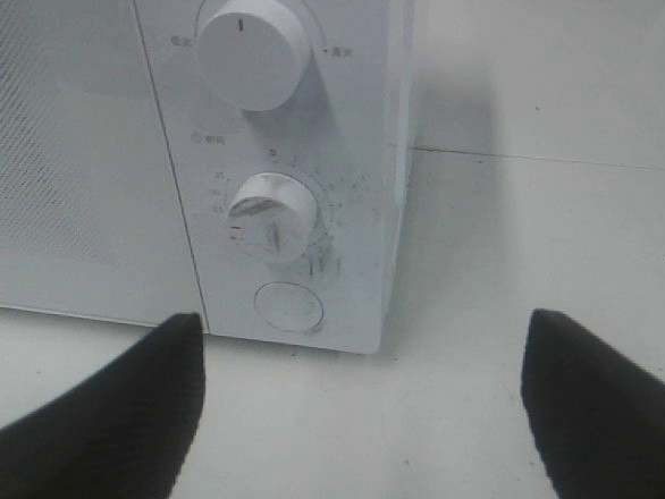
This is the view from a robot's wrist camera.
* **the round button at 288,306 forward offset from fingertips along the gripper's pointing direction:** 14.9 cm
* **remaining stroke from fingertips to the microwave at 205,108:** 12.6 cm
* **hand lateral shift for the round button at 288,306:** left: 3.5 cm
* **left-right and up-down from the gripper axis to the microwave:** left: 6.0 cm and up: 2.7 cm
